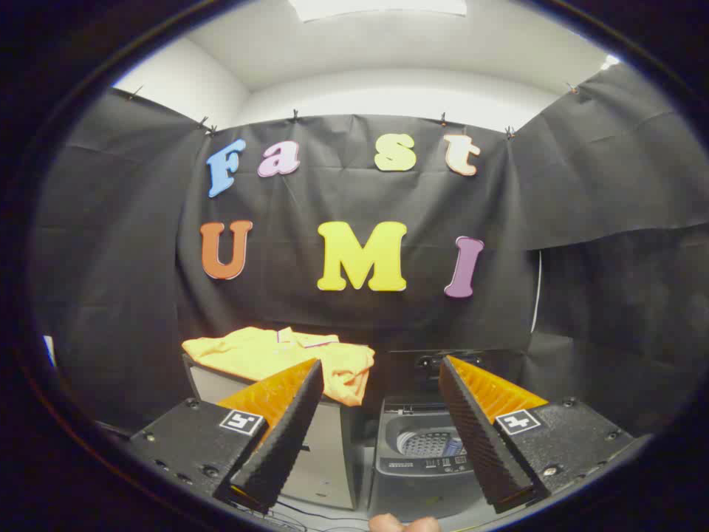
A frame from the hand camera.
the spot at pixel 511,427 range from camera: 4.9 centimetres
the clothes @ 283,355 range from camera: 48.7 centimetres
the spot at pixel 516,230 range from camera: 86.8 centimetres
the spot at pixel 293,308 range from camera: 102.1 centimetres
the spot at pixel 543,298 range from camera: 75.3 centimetres
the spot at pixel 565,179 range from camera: 52.8 centimetres
